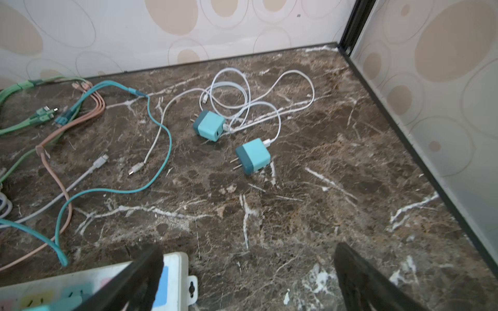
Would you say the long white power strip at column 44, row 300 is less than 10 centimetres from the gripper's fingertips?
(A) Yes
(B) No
B
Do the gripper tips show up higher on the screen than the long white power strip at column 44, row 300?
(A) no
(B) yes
B
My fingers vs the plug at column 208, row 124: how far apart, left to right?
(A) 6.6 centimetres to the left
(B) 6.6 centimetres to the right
A
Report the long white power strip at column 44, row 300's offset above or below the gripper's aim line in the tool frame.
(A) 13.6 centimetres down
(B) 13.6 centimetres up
A
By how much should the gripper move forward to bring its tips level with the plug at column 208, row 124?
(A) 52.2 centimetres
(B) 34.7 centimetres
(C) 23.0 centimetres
C
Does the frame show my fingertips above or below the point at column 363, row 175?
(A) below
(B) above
A
